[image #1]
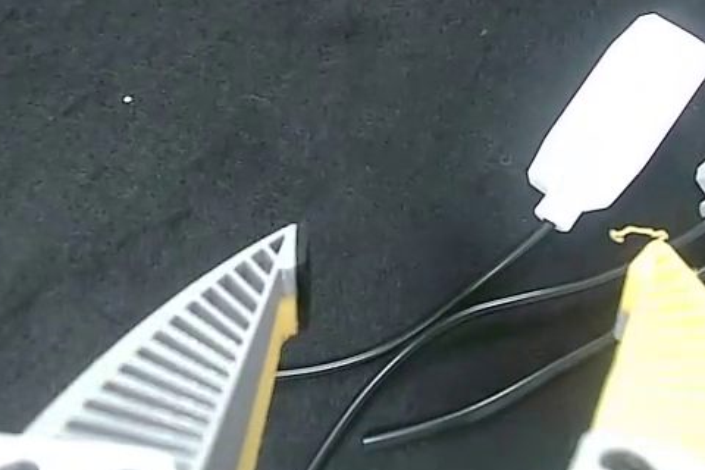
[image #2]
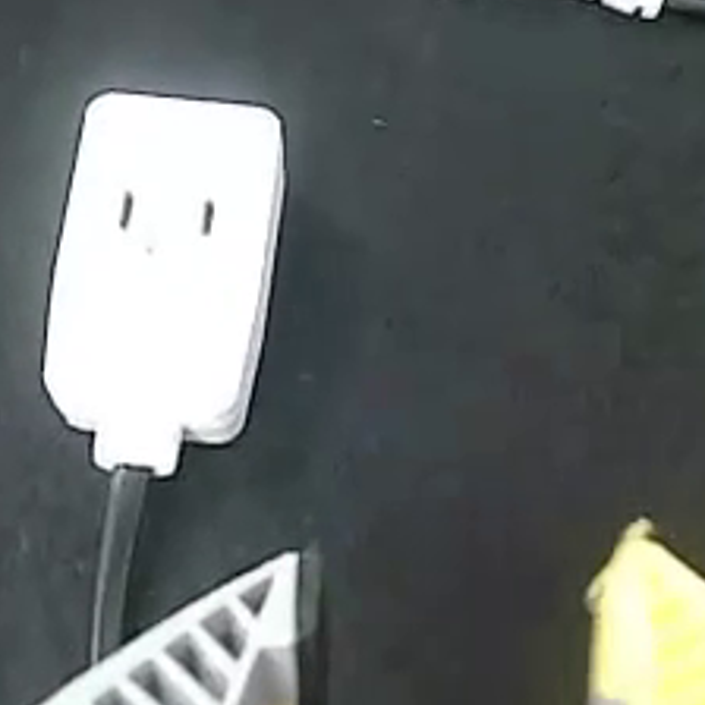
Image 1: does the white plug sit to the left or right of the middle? right
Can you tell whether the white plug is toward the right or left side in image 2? left
